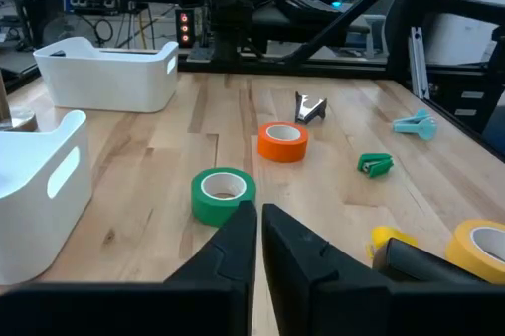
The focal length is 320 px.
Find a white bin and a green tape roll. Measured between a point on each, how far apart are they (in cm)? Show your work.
White bin: at (0, 183), depth: about 32.1 cm
Green tape roll: at (223, 181), depth: about 31.8 cm
Gap across the image: about 22.4 cm
Depth gap = 32.1 - 31.8 = 0.3 cm
Distance = sqrt(gap across the image^2 + depth gap^2) = sqrt(22.4^2 + 0.3^2) = 22.4 cm
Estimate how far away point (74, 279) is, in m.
0.23
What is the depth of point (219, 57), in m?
0.68
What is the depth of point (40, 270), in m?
0.23
